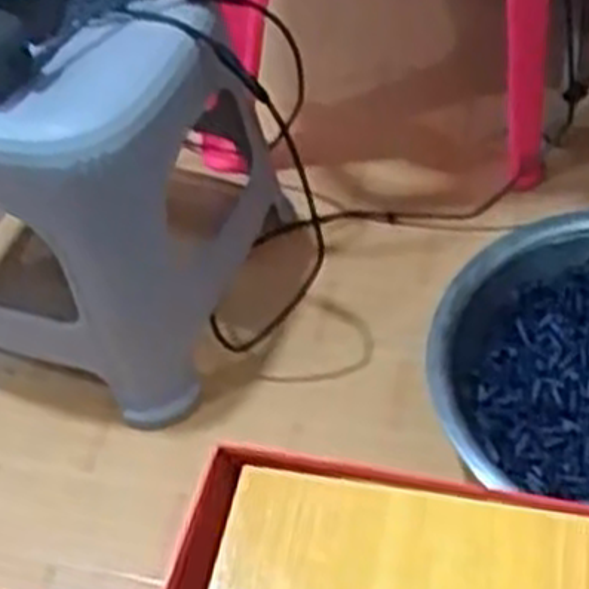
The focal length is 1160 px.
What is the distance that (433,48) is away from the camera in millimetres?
1519

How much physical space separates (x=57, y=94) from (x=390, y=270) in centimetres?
41.0

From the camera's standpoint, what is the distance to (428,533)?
1.313ft

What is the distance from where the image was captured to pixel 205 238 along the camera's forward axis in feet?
3.753

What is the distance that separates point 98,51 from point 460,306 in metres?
0.374

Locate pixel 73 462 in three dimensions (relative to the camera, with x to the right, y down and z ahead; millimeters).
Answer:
(-200, 151, 1071)

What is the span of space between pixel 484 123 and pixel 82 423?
1.732 ft

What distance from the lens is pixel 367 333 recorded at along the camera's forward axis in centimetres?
108.6

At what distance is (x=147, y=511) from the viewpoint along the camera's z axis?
3.414 feet

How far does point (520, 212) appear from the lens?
45.91 inches

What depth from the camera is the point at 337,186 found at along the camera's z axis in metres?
1.219

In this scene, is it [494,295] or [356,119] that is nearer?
[494,295]

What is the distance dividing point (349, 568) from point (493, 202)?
0.816 meters

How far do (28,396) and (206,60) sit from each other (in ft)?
1.203

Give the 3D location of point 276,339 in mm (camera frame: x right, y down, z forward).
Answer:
(-16, 41, 1085)

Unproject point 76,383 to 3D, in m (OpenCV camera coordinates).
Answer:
(-0.200, 0.081, 1.080)

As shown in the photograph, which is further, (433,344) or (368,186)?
(368,186)

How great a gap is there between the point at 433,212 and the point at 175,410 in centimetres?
33.5

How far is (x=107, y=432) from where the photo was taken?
1065mm

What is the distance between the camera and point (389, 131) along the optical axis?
1.307 meters

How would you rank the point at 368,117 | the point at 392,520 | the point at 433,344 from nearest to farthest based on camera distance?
the point at 392,520 < the point at 433,344 < the point at 368,117

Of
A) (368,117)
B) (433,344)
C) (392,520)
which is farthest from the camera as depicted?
(368,117)

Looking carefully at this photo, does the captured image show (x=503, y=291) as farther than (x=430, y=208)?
No
